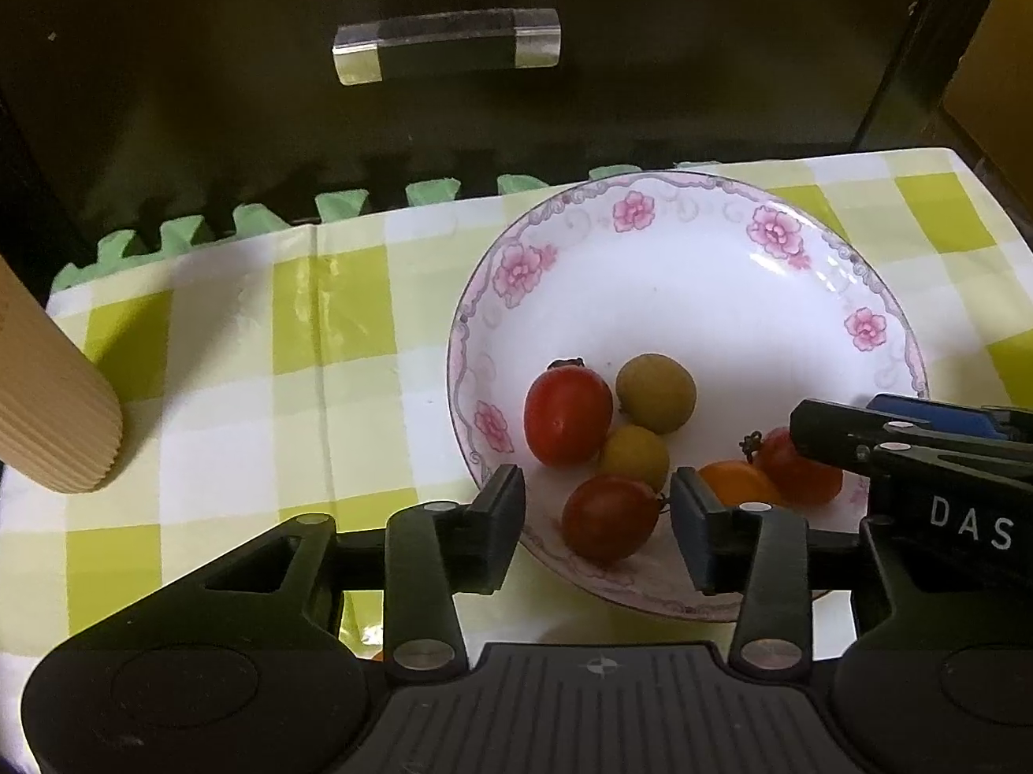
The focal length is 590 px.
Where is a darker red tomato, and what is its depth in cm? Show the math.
Position in the image: (570, 401)
Opposite edges: (568, 363), (568, 465)
Apparent size = 465 - 363 = 102 px
Physical size ≈ 3.4 cm
Distance = focal length · physical size / apparent size = 590 · 3.4 / 102 = 19.7 cm
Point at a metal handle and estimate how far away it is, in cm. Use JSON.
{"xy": [495, 38], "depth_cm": 20.1}
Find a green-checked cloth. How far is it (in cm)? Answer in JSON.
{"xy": [276, 372], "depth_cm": 21.6}
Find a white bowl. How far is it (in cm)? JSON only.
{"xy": [696, 269], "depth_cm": 25.4}
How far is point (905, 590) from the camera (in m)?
0.069
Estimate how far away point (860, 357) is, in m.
0.232
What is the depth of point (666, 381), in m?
0.203
